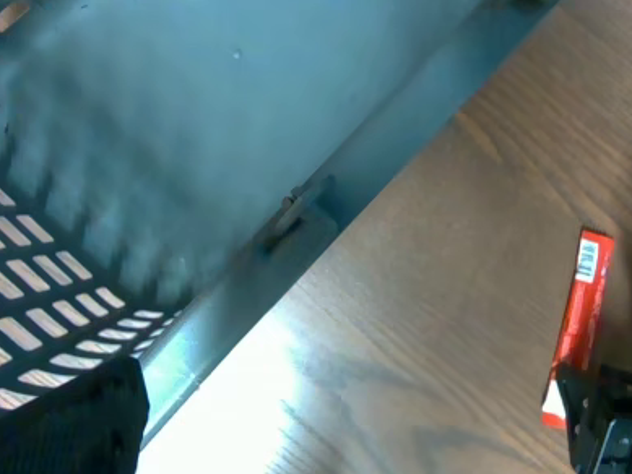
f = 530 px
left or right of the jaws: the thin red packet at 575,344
Right.
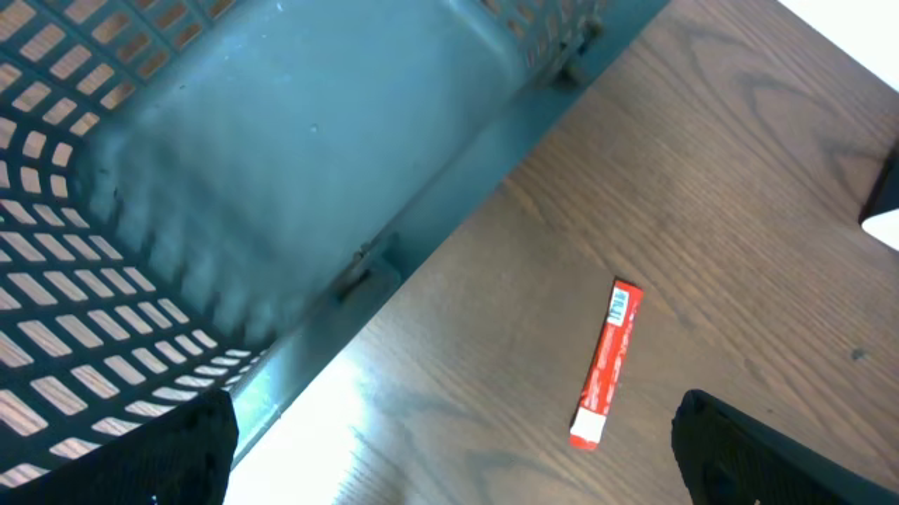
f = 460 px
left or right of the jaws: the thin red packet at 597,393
Right.
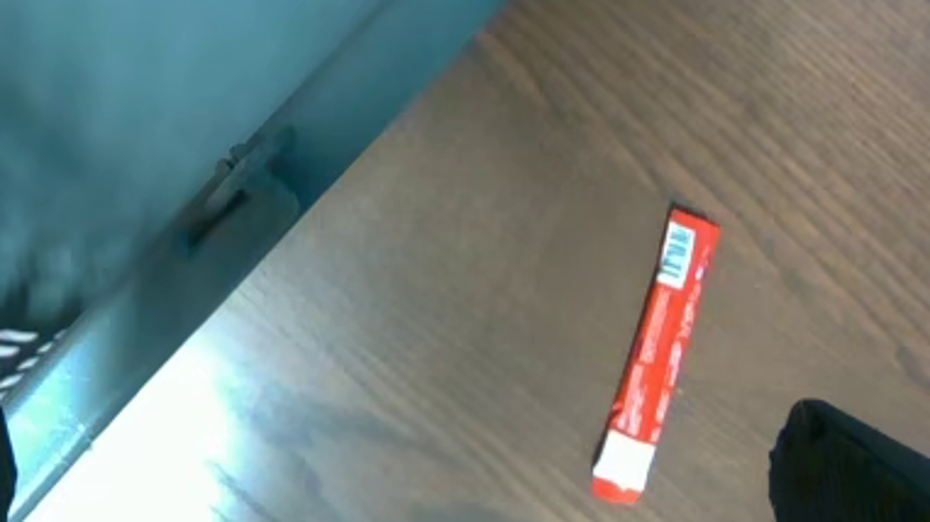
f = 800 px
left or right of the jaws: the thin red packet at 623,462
Right.
